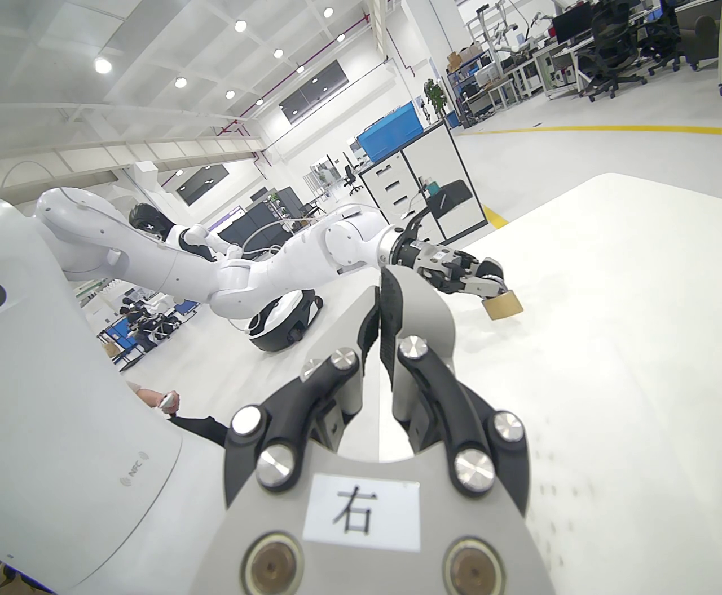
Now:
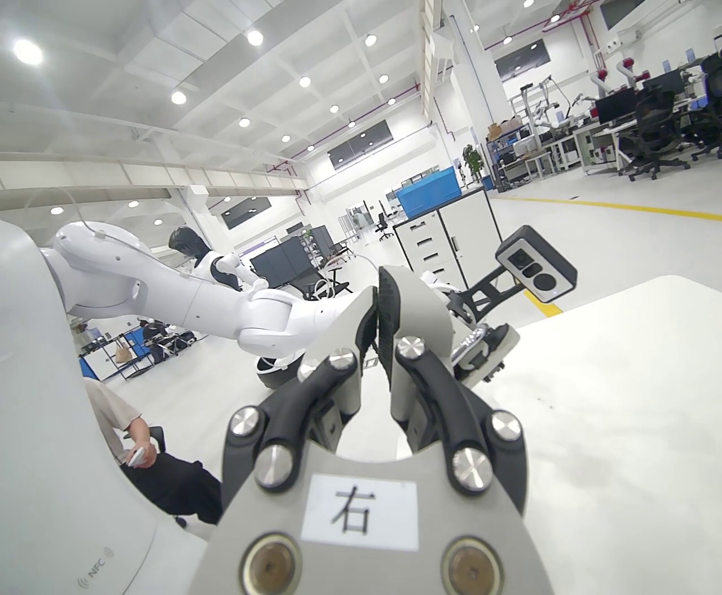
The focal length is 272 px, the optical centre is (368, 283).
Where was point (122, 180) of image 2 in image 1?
[62, 169]
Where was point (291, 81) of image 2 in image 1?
[225, 27]
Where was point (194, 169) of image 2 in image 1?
[136, 144]
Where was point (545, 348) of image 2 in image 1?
[499, 252]
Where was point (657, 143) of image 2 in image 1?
[615, 59]
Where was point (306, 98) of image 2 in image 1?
[244, 45]
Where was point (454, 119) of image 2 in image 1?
[411, 52]
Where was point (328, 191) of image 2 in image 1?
[287, 149]
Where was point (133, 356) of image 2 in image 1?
[120, 349]
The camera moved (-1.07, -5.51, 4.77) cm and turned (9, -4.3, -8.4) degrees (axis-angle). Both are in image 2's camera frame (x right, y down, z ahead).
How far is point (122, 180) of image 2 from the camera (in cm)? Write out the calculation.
In image 1: (62, 169)
Lens distortion: too large to triangulate
Depth by eye: about 442.1 cm
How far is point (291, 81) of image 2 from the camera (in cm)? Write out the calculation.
In image 1: (225, 27)
Lens distortion: too large to triangulate
Depth by eye: about 482.4 cm
